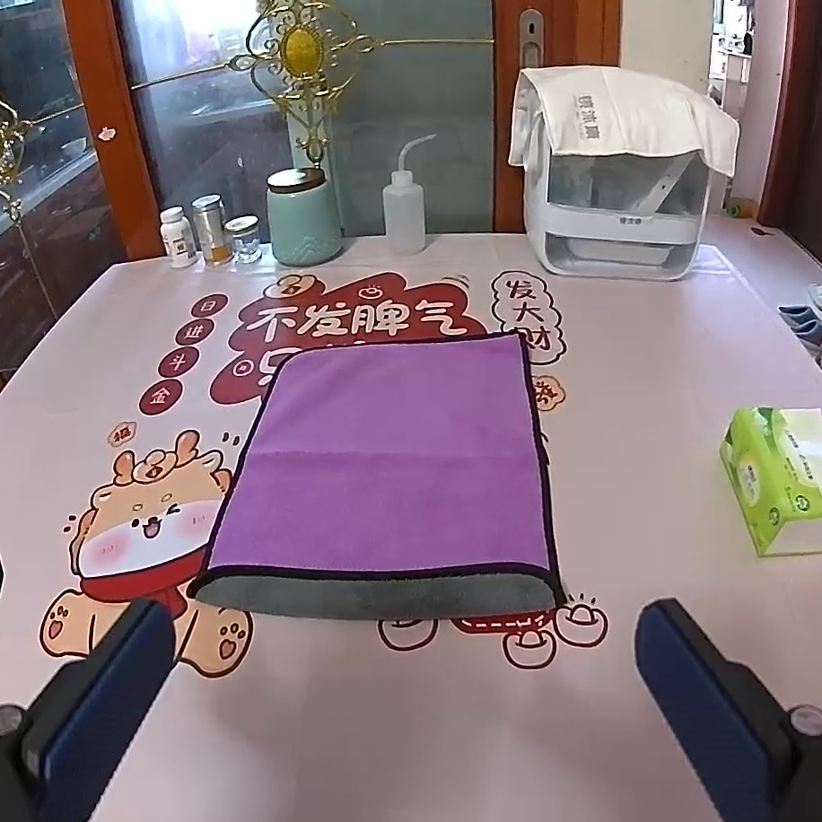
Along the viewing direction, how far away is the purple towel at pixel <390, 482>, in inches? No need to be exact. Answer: 20 inches
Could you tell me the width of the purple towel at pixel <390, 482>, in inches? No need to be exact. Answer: 12 inches
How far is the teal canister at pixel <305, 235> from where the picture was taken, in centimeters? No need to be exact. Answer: 78 centimeters
